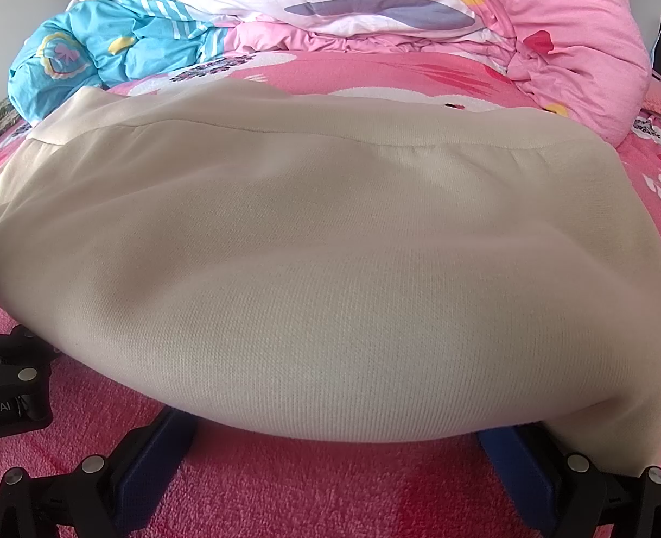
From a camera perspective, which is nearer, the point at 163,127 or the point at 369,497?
the point at 369,497

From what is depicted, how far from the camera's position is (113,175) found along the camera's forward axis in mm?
130

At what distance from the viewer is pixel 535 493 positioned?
6.1cm

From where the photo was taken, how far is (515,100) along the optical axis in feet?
1.283

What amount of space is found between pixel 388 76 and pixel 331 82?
3.29 inches

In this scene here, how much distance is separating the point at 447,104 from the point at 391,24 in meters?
0.366

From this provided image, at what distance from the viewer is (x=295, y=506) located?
3.34 inches

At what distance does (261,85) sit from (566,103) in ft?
1.048

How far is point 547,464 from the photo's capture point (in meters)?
0.063

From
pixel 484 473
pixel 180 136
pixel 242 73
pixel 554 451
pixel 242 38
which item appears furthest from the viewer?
pixel 242 38

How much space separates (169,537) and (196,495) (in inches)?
0.77

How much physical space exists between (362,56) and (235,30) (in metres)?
0.339

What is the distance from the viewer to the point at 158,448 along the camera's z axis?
0.260ft

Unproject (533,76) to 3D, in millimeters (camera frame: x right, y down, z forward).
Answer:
(367, -368, 459)

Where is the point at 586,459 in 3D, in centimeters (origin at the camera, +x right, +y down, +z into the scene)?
(7.0, 5.0, 6.0)

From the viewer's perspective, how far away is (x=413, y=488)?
88mm

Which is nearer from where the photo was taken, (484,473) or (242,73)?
(484,473)

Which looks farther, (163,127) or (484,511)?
(163,127)

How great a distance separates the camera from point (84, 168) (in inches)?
5.42

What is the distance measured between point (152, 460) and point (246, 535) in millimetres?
38

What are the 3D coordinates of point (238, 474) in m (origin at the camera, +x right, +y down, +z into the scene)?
(-0.031, 0.067, 0.092)

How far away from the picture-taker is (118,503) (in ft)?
0.182

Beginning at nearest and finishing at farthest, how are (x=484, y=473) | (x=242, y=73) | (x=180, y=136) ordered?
(x=484, y=473)
(x=180, y=136)
(x=242, y=73)
